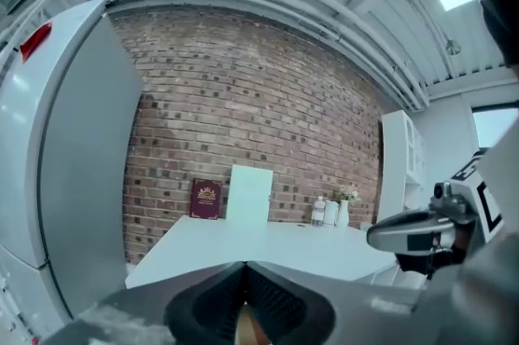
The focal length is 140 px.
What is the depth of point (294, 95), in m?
0.847
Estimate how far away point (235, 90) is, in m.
0.769
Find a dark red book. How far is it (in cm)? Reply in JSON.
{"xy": [204, 207], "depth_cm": 74.2}
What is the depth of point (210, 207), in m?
0.747
